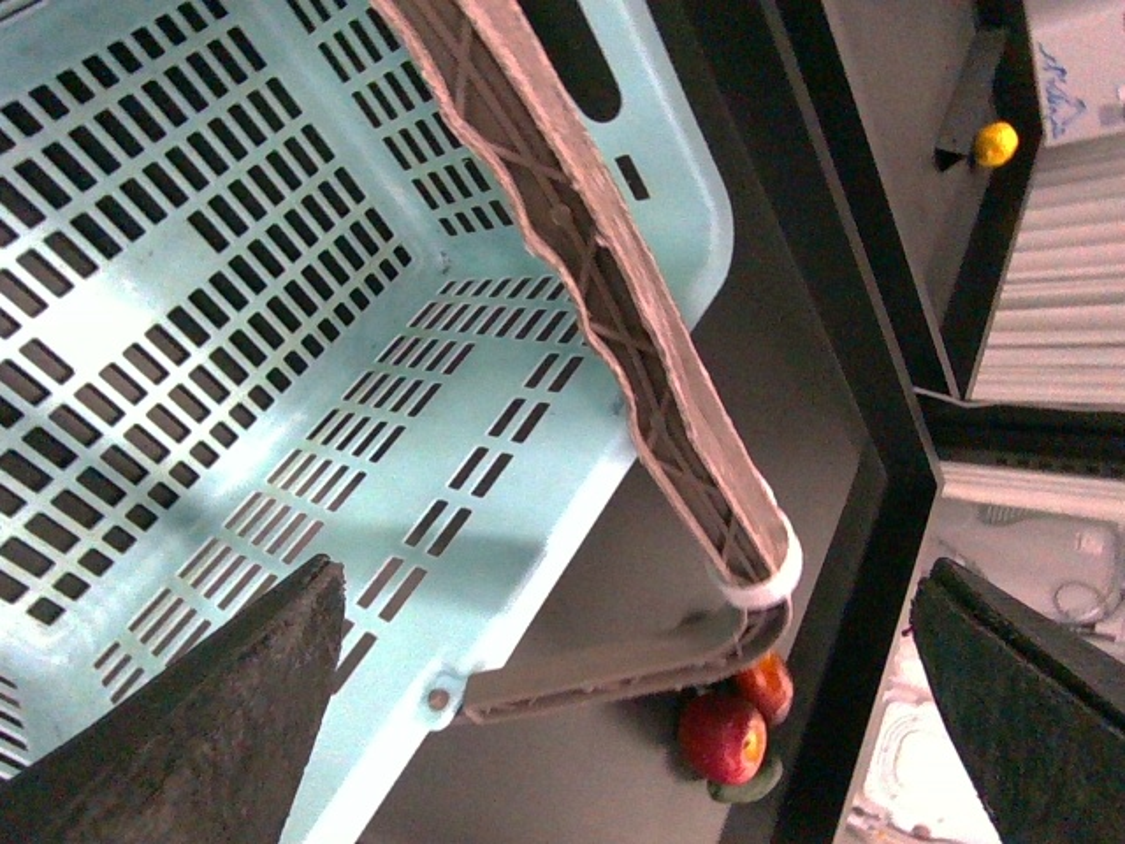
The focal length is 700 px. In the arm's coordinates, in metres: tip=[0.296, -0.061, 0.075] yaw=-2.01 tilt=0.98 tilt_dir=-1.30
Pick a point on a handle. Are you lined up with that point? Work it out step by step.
Handle: at (616, 336)
Spot straight below the gripper: (31, 491)
Error right in the picture: about 0.022 m
Error up in the picture: about 0.040 m
Picture right, in the arm's axes = (cos(yaw), sin(yaw)) = (cos(-2.01), sin(-2.01)) = (-0.425, -0.905)
Picture up, in the arm's axes = (-sin(yaw), cos(yaw)) = (0.905, -0.425)
Move = error right * picture right + error up * picture up = 0.022 * (-0.425, -0.905) + 0.040 * (0.905, -0.425) = (0.027, -0.037) m
Goal = tip + move = (0.296, -0.061) + (0.027, -0.037) = (0.323, -0.098) m
Distance to move = sqrt(0.027^2 + (-0.037)^2) = 0.046 m
Lined up (within 0.02 m)? 0.046 >= 0.02, so no
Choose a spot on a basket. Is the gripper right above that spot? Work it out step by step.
Basket: at (266, 264)
Spot straight below the gripper: (31, 491)
Error right in the picture: about 0.097 m
Error up in the picture: about 0.124 m
Picture right, in the arm's axes = (cos(yaw), sin(yaw)) = (cos(-2.01), sin(-2.01)) = (-0.425, -0.905)
Picture up, in the arm's axes = (-sin(yaw), cos(yaw)) = (0.905, -0.425)
Move = error right * picture right + error up * picture up = 0.097 * (-0.425, -0.905) + 0.124 * (0.905, -0.425) = (0.071, -0.140) m
Goal = tip + move = (0.296, -0.061) + (0.071, -0.140) = (0.367, -0.201) m
Distance to move = sqrt(0.071^2 + (-0.140)^2) = 0.157 m
Lined up (within 0.02 m)? 0.157 >= 0.02, so no
